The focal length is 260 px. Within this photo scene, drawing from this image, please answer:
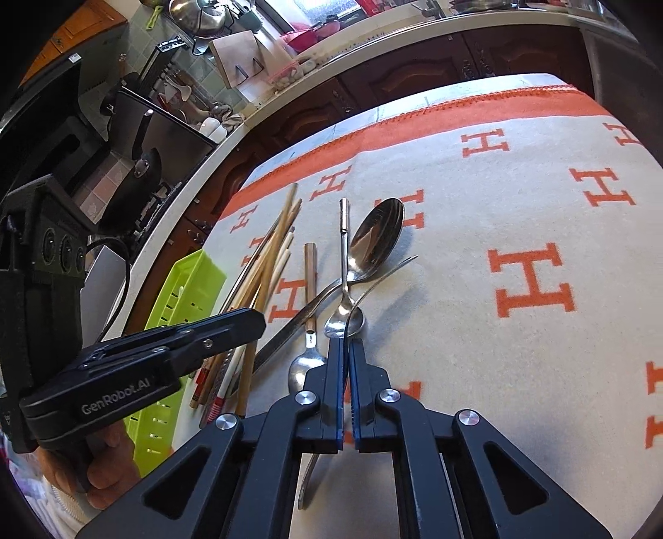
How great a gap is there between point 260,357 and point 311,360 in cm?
5.9

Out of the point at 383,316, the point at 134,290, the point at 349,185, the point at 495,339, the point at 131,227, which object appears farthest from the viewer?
the point at 131,227

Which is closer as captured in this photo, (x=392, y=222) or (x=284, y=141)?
(x=392, y=222)

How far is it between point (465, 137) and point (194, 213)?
0.61 meters

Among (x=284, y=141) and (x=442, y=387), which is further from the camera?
(x=284, y=141)

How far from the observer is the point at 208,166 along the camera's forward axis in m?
0.58

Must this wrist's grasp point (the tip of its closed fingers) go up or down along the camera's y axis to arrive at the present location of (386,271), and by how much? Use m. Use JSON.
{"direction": "up", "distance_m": 0.044}

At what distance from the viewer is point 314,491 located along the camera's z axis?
0.11 metres

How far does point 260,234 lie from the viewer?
30.8cm

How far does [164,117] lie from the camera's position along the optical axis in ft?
1.77

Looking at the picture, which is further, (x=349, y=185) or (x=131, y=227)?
(x=131, y=227)

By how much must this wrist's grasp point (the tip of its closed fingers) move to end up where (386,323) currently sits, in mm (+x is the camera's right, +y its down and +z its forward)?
(26, -12, 22)

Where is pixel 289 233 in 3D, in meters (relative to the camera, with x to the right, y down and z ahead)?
(-0.056, -0.052, 0.267)

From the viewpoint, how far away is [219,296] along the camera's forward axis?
28.8 centimetres

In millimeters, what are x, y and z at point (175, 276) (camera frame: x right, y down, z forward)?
(-258, -9, 335)

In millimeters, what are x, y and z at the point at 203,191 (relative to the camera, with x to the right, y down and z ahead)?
(-367, -243, 578)

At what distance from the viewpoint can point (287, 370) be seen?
170 millimetres

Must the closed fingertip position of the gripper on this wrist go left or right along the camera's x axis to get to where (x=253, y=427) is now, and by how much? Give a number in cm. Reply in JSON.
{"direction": "left", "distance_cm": 2.9}

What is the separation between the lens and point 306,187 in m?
0.31

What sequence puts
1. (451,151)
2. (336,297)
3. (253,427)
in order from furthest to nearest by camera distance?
1. (451,151)
2. (336,297)
3. (253,427)

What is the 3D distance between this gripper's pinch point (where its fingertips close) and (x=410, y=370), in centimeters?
3.7

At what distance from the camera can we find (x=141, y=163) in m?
0.50

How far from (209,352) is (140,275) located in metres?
0.46

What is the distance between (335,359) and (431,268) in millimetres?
88

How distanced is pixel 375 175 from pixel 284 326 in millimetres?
172

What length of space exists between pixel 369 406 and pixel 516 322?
0.09 meters

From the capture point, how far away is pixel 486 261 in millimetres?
135
